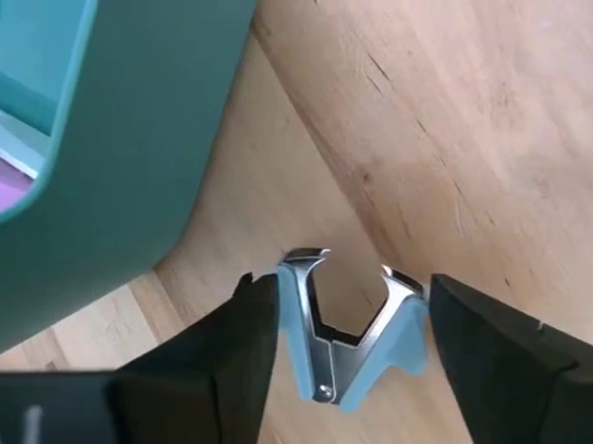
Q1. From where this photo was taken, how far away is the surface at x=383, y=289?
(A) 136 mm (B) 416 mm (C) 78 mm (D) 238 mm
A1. A

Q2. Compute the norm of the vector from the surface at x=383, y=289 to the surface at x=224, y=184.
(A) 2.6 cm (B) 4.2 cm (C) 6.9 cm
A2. C

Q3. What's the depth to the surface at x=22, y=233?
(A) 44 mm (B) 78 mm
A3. B

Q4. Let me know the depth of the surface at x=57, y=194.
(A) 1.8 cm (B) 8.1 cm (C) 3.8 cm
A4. B

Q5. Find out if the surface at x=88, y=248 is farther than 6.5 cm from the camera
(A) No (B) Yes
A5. B

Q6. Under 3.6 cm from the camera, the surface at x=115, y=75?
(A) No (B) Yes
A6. A

